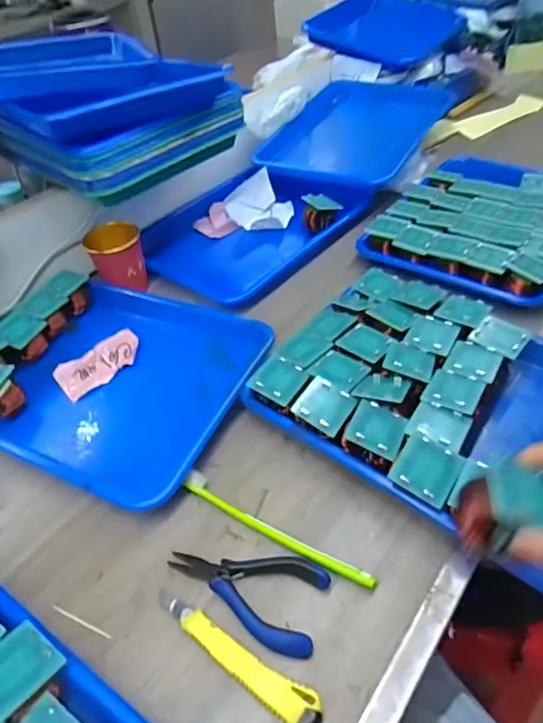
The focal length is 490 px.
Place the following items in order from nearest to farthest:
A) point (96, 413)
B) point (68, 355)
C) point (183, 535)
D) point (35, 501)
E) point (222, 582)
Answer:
point (222, 582)
point (183, 535)
point (35, 501)
point (96, 413)
point (68, 355)

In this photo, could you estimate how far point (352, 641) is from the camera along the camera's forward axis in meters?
0.350

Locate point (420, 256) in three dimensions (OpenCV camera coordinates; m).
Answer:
(0.193, -0.136, 0.635)

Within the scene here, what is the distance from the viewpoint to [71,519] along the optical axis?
1.471 ft

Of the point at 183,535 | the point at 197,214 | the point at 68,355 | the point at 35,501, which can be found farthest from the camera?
the point at 197,214

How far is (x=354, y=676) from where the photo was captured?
0.334m

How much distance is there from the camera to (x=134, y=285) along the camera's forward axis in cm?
65.7

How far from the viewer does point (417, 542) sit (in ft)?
1.306

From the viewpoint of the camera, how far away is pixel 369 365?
0.478 m

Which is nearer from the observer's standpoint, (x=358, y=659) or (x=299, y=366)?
(x=358, y=659)

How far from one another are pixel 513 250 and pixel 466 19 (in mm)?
923

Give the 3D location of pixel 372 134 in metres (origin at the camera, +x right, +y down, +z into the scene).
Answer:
(0.188, -0.423, 0.914)

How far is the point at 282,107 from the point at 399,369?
1.984 feet

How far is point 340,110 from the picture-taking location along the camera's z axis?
0.969 metres

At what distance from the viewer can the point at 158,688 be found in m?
0.337

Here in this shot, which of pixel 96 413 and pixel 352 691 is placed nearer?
pixel 352 691

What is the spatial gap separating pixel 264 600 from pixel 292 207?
1.979 feet

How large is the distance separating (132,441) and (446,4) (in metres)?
1.445

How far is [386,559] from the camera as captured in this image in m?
0.390

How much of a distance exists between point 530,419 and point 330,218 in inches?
16.54

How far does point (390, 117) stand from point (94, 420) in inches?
30.25

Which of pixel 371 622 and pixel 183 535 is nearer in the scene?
pixel 371 622

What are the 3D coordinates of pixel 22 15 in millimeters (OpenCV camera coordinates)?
(-1058, -1471, 2084)
